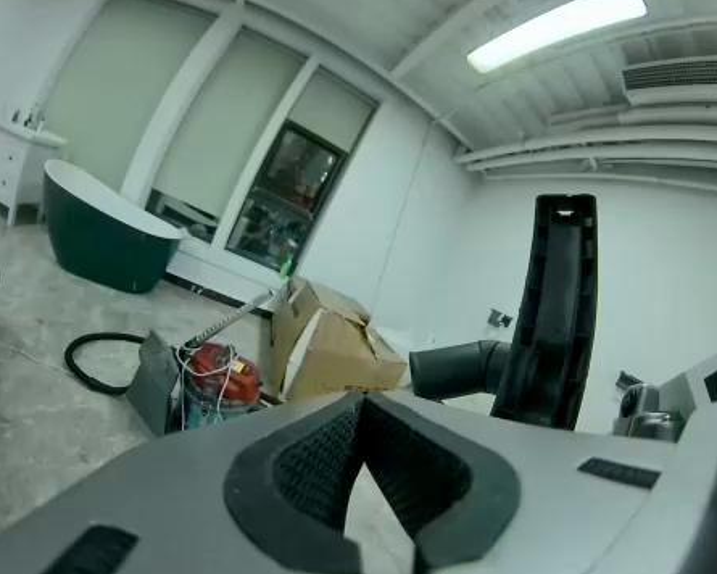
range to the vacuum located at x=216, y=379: 2.6 ft.
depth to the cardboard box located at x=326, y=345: 4.4 ft.
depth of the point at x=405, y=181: 8.0 ft.
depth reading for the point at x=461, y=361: 0.5 ft.
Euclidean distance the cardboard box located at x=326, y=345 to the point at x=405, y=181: 6.4 ft.
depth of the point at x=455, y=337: 7.6 ft.
